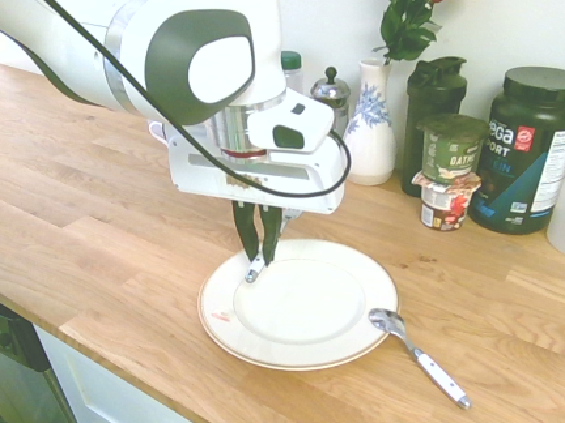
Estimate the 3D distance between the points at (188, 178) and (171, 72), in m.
0.22
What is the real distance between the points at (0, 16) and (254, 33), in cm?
18.6
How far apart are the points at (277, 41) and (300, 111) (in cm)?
6.7
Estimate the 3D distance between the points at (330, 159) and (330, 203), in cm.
4.7
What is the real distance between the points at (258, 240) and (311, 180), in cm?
13.0
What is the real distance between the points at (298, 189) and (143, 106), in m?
0.19
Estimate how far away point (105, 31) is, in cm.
39.2
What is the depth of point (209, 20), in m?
0.38
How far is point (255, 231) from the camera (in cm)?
61.9
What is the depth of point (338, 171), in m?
0.53
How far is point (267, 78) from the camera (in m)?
0.48
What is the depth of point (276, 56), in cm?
47.6
